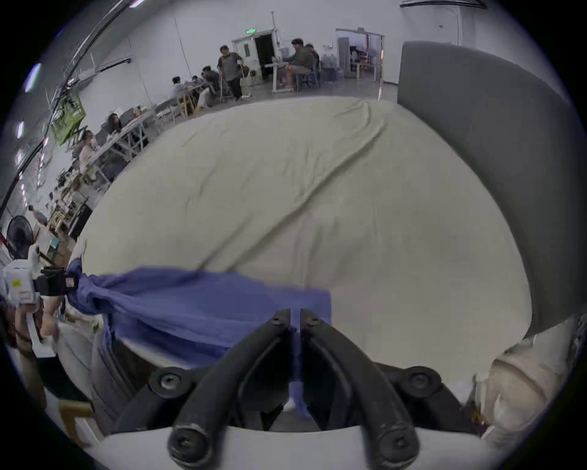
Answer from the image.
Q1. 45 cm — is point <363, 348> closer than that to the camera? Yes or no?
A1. yes

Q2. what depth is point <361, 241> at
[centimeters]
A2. 30.2 cm

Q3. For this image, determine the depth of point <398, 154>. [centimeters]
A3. 45.3 cm

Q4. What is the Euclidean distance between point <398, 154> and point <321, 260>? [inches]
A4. 17.7 in

